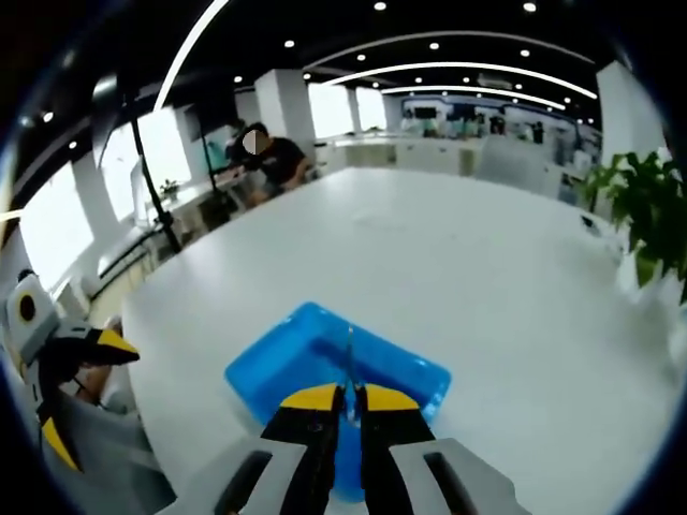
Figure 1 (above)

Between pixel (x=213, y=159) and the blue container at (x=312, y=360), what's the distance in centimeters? About 184.7cm, straight-line.
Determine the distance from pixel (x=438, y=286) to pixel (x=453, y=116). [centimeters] They're about 558.1cm apart.
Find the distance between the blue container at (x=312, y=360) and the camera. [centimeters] 24.1cm from the camera.
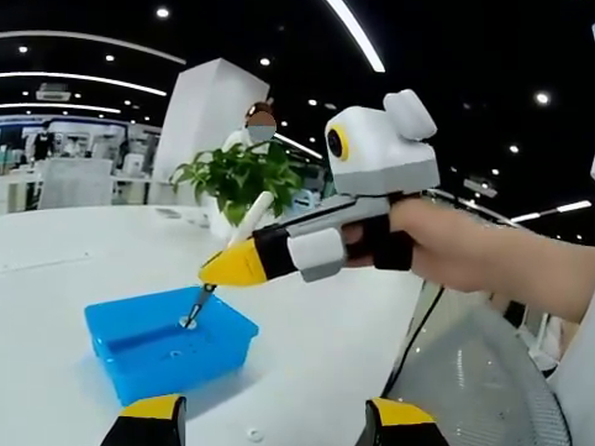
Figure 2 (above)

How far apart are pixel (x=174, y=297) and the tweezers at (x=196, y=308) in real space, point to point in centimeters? 15.0cm or so.
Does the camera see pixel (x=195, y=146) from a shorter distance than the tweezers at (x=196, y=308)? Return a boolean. false
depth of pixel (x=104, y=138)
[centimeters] It's roughly 397.5cm from the lens.
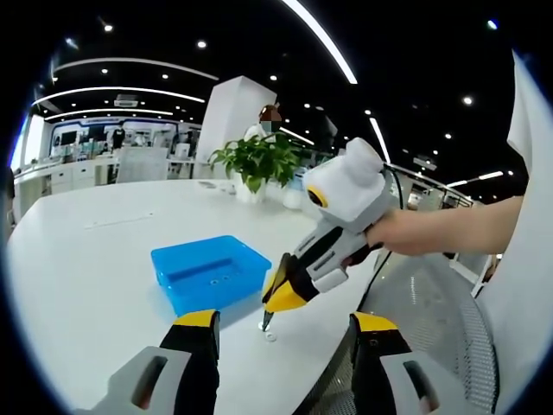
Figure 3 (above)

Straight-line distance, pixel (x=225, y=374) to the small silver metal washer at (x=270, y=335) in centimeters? ~8.7cm
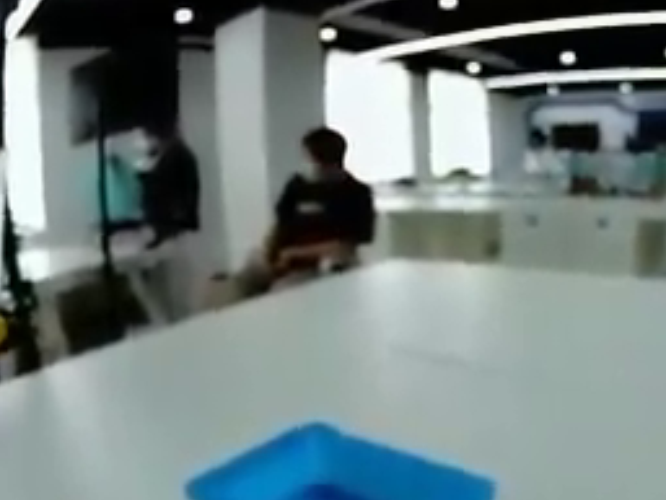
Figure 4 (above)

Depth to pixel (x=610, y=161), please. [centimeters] 499.4cm.
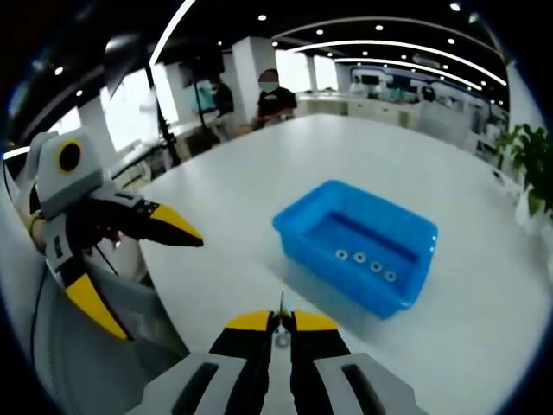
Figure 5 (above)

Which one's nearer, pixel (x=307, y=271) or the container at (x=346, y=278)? It's the container at (x=346, y=278).
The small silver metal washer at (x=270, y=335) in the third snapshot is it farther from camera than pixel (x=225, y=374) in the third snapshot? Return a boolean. true
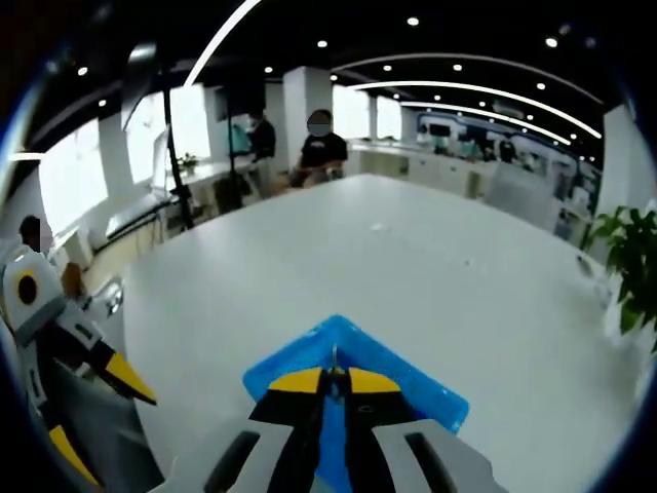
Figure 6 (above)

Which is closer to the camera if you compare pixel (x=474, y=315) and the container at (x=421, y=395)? The container at (x=421, y=395).
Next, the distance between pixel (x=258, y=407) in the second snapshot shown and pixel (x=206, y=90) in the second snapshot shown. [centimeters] Looks like 345.1cm.
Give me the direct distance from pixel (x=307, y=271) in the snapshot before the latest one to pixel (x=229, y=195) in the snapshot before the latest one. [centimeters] Approximately 23.8cm.
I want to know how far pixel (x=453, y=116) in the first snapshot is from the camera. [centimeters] Depth: 383.9cm.
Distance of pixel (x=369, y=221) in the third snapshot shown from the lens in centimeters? 15.6cm, roughly.
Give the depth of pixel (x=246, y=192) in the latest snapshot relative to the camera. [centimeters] Roughly 203.9cm from the viewpoint.
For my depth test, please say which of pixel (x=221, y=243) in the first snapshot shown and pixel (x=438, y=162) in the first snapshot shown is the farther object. Pixel (x=438, y=162) in the first snapshot shown is further.
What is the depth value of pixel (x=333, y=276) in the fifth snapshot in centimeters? 17.5cm or so.
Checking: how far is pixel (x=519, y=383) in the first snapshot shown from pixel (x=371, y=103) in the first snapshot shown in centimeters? It's about 665.7cm.
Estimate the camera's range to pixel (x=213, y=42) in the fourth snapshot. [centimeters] It's roughly 472.0cm from the lens.
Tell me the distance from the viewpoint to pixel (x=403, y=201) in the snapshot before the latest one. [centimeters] 28.1cm.
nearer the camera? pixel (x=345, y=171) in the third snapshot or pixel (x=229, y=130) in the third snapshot That would be pixel (x=345, y=171) in the third snapshot.
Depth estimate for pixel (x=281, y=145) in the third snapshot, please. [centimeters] Its depth is about 74.2cm.
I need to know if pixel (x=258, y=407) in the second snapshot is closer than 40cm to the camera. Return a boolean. true
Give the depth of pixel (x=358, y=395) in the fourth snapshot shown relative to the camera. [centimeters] 58.7cm, roughly.
